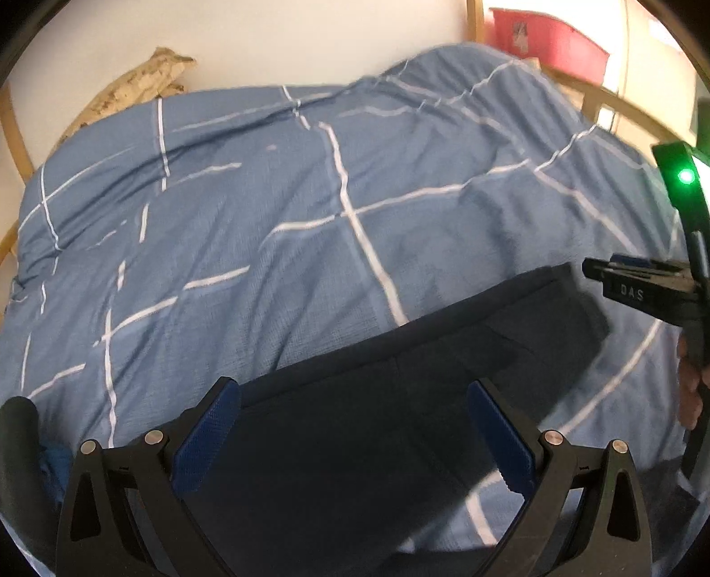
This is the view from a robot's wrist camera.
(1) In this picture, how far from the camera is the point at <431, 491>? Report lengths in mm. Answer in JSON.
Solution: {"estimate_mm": 121}
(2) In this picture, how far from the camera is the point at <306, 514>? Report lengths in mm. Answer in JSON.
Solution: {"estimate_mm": 116}
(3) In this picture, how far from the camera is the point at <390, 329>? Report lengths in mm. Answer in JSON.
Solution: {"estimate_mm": 221}
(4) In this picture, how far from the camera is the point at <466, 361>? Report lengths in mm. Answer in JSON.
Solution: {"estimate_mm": 181}
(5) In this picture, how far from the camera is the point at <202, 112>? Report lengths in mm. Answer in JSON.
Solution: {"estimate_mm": 469}
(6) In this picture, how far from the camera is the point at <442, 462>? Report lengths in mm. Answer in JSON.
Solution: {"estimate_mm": 132}
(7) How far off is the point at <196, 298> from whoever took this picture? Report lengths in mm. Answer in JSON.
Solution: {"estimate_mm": 244}
